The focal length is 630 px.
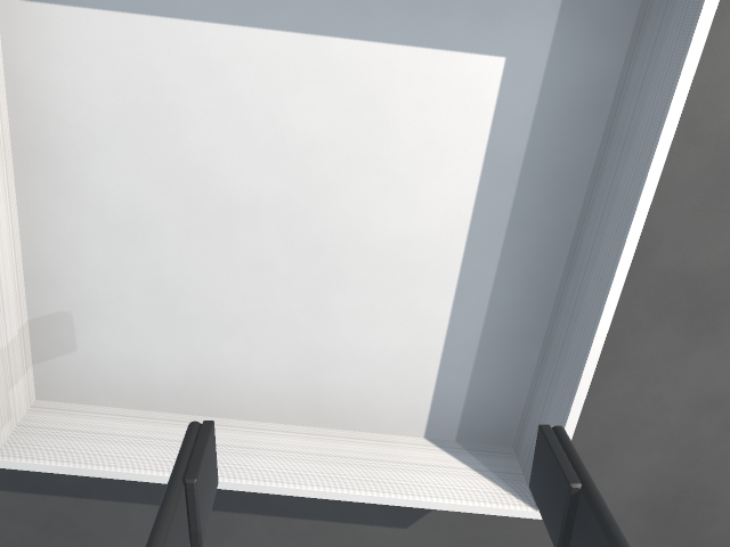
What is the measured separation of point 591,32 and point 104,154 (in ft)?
0.71

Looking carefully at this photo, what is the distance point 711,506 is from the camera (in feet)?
1.25

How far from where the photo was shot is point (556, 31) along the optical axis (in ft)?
0.87

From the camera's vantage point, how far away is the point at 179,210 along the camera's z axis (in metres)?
0.29

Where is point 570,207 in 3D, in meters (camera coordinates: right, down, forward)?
(0.094, -0.030, 0.297)

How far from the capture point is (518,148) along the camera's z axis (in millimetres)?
284

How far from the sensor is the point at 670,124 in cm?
23.5

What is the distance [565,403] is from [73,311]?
24.1 cm

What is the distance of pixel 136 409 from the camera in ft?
1.09

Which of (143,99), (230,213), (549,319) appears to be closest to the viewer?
(143,99)

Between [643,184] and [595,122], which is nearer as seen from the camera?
[643,184]

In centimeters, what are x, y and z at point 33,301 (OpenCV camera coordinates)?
(-16.6, 1.4, 30.5)

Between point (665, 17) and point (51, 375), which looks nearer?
point (665, 17)

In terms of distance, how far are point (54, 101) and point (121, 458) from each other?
16.9 cm

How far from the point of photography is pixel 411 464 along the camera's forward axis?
327 mm

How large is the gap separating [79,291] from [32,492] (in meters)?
0.14

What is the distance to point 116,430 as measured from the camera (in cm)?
31.6
